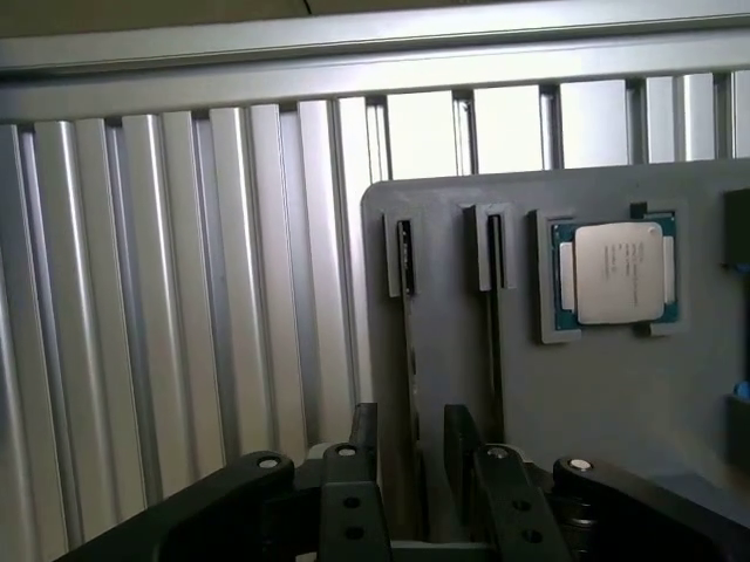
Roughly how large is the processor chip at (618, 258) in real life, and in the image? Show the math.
True size ~ 4.2 cm
Opposite edges: (617, 222), (621, 322)
Size in the image = sqrt((621 - 617)**2 + (322 - 222)**2) = 100 px
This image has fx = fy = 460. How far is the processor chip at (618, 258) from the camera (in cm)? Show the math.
Distance = focal length * true size / size in the image = 460 * 4.2 / 100 = 19.3 cm
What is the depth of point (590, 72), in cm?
20.9
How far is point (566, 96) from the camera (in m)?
0.209
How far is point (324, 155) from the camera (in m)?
0.211
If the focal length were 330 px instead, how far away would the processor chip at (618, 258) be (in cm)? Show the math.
Distance = focal length * true size / size in the image = 330 * 4.2 / 100 = 13.9 cm
